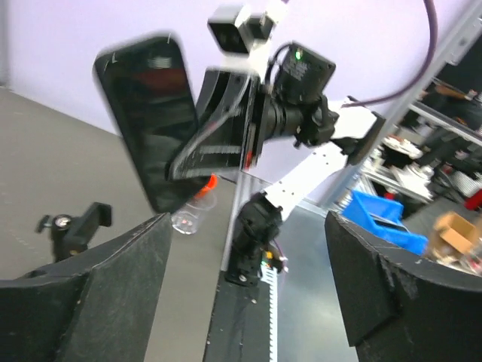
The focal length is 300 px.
Lateral offset direction of the phone at (143, 78) relative to the TCP: left or right? left
In the approach direction, what's the distance between the fingertips and the phone at (143, 78) (cm)? 10.8 cm
